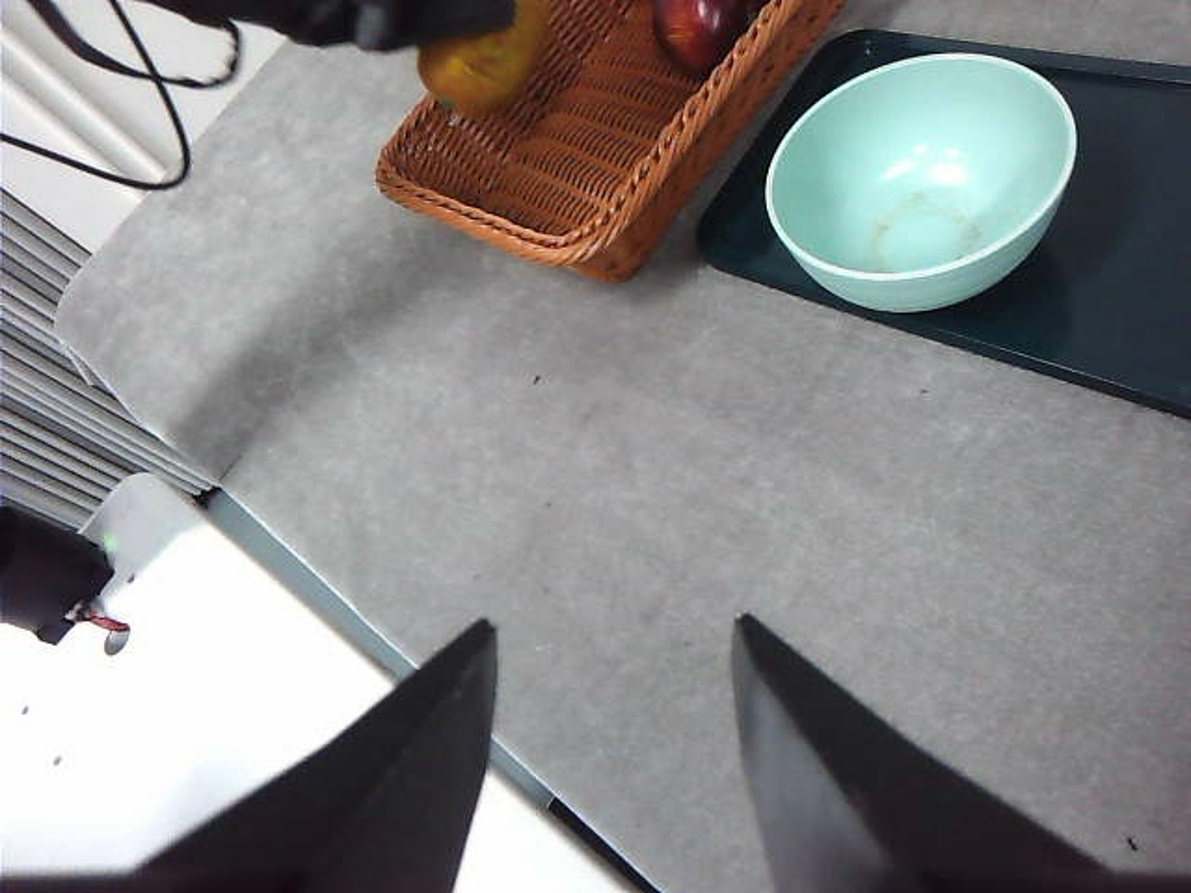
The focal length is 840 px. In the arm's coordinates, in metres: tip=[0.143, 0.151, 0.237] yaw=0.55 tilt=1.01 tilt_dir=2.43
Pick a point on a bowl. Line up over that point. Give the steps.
Bowl: at (922, 177)
Spot straight below the gripper: (886, 842)
Error right in the picture ≈ 0.066 m
Error up in the picture ≈ 0.278 m
Picture right, in the arm's axes = (cos(yaw), sin(yaw)) = (cos(0.55), sin(0.55)) = (0.853, 0.523)
Picture up, in the arm's axes = (-sin(yaw), cos(yaw)) = (-0.523, 0.853)
Move = error right × picture right + error up × picture up = 0.066 × (0.853, 0.523) + 0.278 × (-0.523, 0.853) = (-0.089, 0.272) m
Target = tip + move = (0.143, 0.151) + (-0.089, 0.272) = (0.054, 0.423) m
Distance to move = √((-0.089)² + 0.272²) = 0.286 m
Lined up before moving (within 0.02 m)? 0.286 ≥ 0.02, so no
